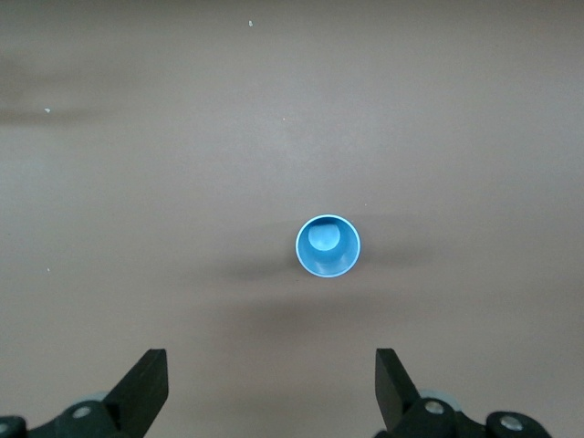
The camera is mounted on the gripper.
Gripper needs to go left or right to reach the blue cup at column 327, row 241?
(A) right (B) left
(A)
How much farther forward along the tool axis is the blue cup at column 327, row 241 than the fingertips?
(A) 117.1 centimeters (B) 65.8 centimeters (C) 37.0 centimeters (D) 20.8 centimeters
(C)
